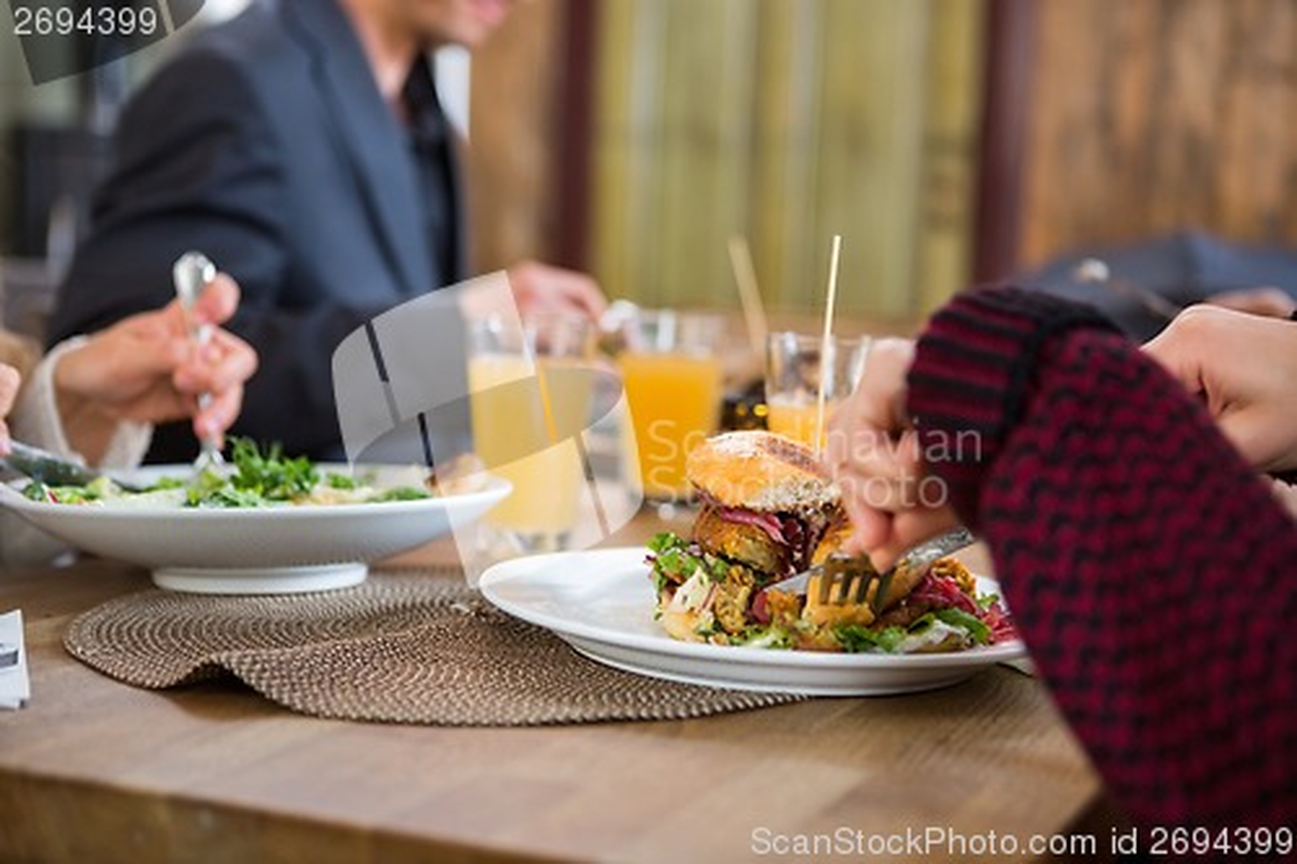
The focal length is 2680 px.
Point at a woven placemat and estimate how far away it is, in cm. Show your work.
Position in the image: (382, 657)
Edge pixels: (71, 626), (792, 699)
Apparent span = √((792 − 71)² + (699 − 626)²) = 725 px
True span ≈ 34.1 cm
Distance from the camera = focal length × true span / apparent span = 2680 × 34.1 / 725 = 126.1 cm
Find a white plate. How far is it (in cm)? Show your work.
Position in the image: (642, 642)
Edge pixels: (481, 585), (1020, 657)
Apparent span = √((1020 − 481)² + (657 − 585)²) = 544 px
True span ≈ 25.4 cm
Distance from the camera = focal length × true span / apparent span = 2680 × 25.4 / 544 = 125.1 cm
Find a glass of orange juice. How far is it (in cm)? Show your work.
Position in the image: (533, 421)
Edge pixels: (527, 320), (538, 551)
Apparent span = √((538 − 527)² + (551 − 320)²) = 231 px
True span ≈ 14.8 cm
Distance from the camera = focal length × true span / apparent span = 2680 × 14.8 / 231 = 171.7 cm
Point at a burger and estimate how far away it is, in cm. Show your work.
Position in the image: (784, 540)
Edge pixels: (657, 535), (1010, 636)
Apparent span = √((1010 − 657)² + (636 − 535)²) = 367 px
True span ≈ 17.6 cm
Distance from the camera = focal length × true span / apparent span = 2680 × 17.6 / 367 = 128.5 cm
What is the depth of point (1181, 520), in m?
1.031
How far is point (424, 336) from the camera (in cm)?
201.3
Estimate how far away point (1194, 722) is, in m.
1.015
